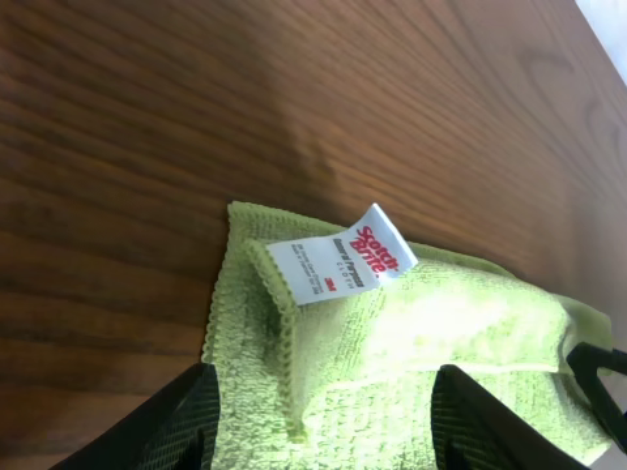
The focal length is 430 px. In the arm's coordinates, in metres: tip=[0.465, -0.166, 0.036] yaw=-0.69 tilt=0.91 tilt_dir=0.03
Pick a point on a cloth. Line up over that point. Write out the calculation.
Cloth: pixel (328, 364)
Where the gripper would land: (226, 359)
Offset right in the picture ≈ 0.029 m
Offset up in the picture ≈ -0.003 m
Picture right, in the arm's axes = (cos(yaw), sin(yaw)) = (cos(-0.69), sin(-0.69)) = (0.771, -0.637)
Picture up, in the arm's axes = (-sin(yaw), cos(yaw)) = (0.637, 0.771)
Move = offset right × picture right + offset up × picture up = 0.029 × (0.771, -0.637) + (-0.003) × (0.637, 0.771) = (0.020, -0.021) m
New position = tip + move = (0.465, -0.166) + (0.020, -0.021) = (0.485, -0.187) m
Distance to move = √(0.020² + (-0.021)²) = 0.029 m
Lined up before moving (within 0.02 m)? 0.029 ≥ 0.02, so no
